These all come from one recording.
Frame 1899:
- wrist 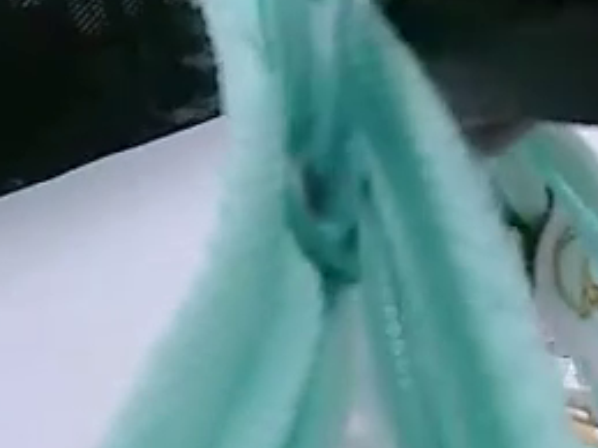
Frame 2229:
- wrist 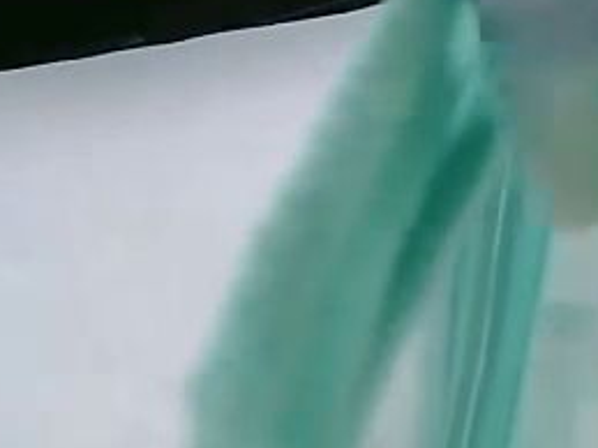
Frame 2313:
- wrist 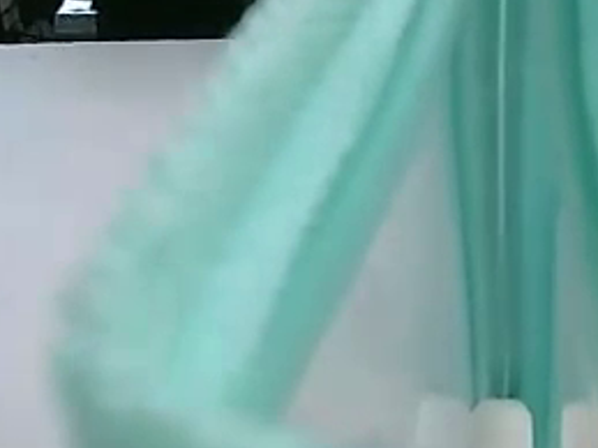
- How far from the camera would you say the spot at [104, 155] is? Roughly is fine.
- 408 millimeters
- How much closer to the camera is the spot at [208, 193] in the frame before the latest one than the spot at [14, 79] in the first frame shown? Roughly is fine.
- 248 millimeters
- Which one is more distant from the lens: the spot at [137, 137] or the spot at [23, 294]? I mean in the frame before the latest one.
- the spot at [137, 137]
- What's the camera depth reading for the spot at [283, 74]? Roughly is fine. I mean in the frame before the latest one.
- 455 millimeters
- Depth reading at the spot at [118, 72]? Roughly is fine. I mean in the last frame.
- 455 millimeters
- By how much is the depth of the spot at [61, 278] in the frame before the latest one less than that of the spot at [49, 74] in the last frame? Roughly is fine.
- 85 millimeters
